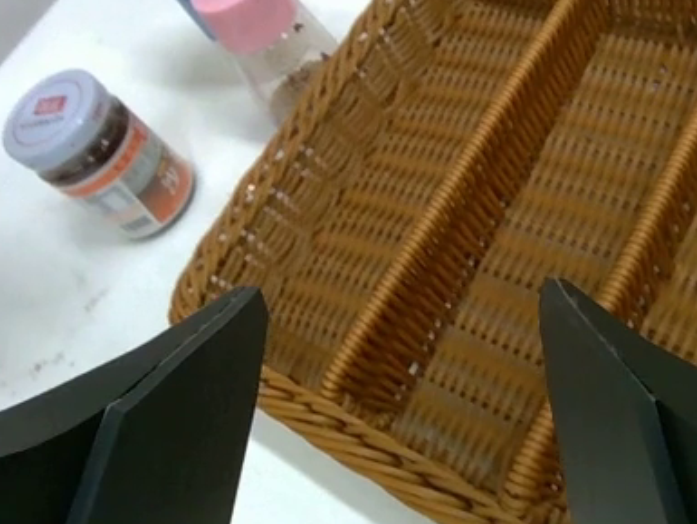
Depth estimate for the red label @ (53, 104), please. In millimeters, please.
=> 401 millimeters
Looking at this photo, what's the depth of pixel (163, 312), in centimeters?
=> 42.9 centimeters
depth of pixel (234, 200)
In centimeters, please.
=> 35.8 centimeters
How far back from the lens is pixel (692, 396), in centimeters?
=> 8.1 centimeters
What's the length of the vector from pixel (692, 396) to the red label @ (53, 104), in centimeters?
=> 39.2 centimeters
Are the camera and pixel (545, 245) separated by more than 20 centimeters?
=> Yes
